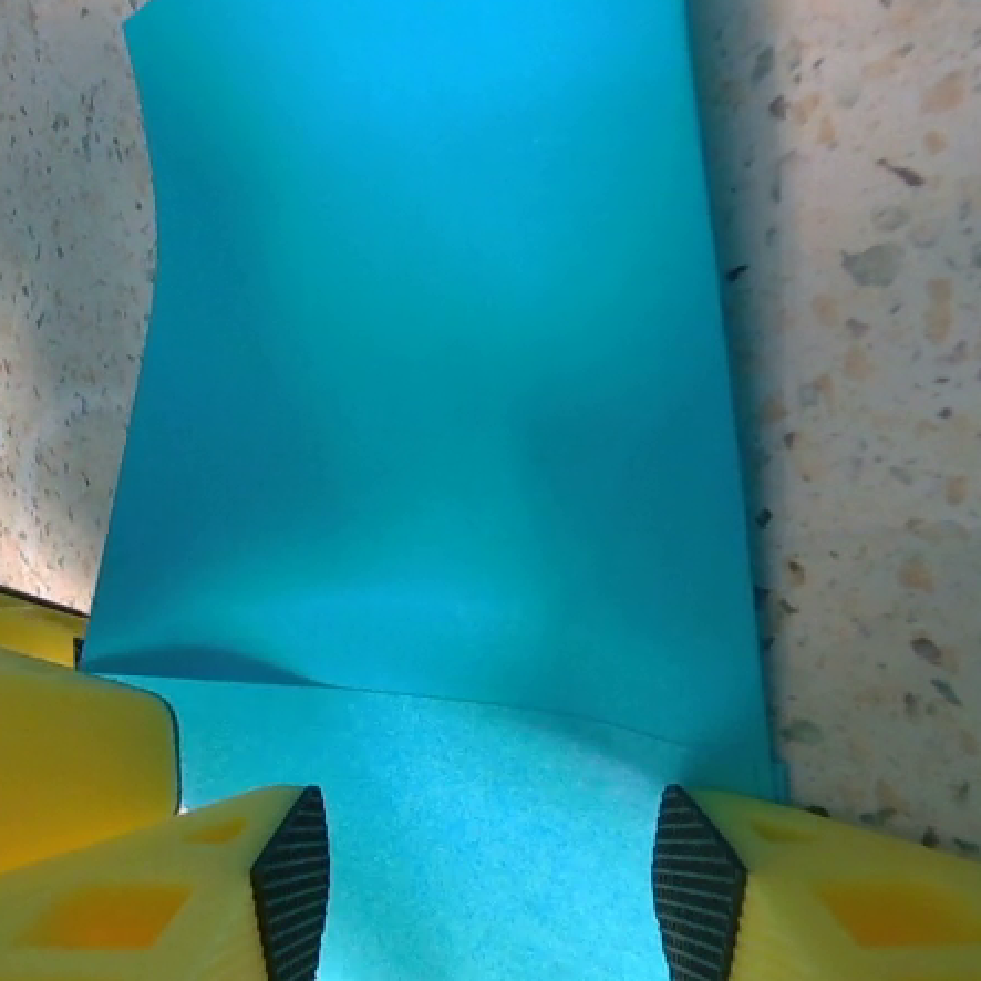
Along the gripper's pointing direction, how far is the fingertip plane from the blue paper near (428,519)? Approximately 2.8 centimeters.
